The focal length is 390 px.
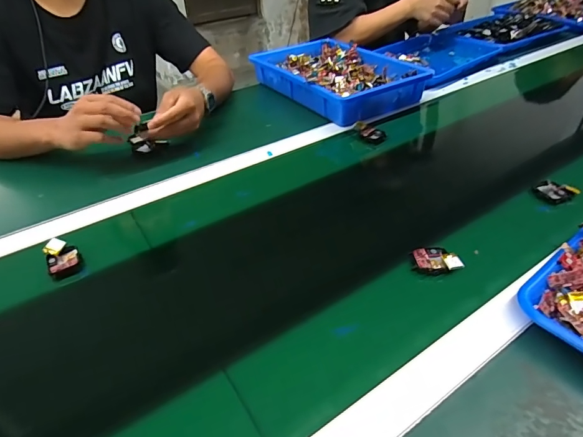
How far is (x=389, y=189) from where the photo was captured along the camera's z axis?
147.5 cm

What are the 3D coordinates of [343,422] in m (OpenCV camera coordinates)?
(0.056, 0.221, 0.417)

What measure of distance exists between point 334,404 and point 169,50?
2.817 ft

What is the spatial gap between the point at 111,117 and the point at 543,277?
1.983 feet

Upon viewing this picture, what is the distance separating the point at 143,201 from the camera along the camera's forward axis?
57.8 centimetres

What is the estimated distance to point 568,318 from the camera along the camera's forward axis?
1.209ft

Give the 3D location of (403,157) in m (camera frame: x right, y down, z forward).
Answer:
(0.411, -0.223, 1.418)

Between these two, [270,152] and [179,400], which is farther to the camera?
[270,152]

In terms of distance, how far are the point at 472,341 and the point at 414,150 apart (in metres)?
1.07

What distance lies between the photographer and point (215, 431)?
0.34m

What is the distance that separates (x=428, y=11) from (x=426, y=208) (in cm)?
69.3

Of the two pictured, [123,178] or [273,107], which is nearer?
[123,178]

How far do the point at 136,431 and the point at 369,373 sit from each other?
21.8 centimetres

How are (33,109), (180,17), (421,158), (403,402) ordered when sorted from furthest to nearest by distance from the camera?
(421,158)
(180,17)
(33,109)
(403,402)

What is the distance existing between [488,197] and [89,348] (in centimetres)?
176.5

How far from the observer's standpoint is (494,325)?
0.41 metres

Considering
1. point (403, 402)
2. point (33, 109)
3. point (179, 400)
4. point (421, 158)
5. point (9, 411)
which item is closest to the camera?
point (179, 400)

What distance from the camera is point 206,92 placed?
71.1 centimetres

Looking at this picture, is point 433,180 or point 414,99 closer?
point 414,99

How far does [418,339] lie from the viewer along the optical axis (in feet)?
1.23

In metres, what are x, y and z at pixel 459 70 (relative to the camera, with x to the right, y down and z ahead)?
(0.407, -0.359, 0.932)

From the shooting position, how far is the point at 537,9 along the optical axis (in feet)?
4.06

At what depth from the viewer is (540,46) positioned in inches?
42.17
